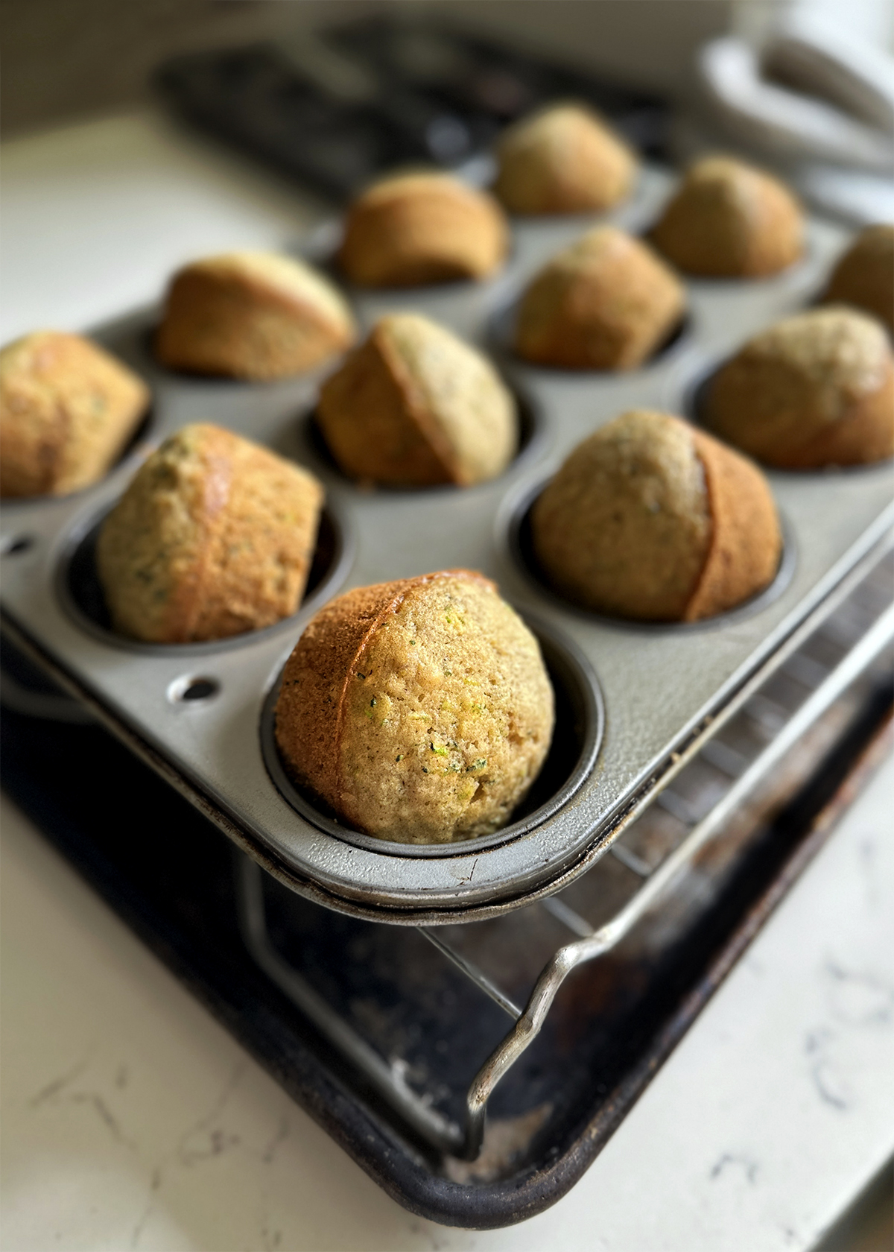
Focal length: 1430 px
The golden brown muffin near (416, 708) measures 61 mm across.
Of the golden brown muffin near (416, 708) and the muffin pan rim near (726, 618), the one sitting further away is the muffin pan rim.
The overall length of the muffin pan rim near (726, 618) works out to 77 mm.
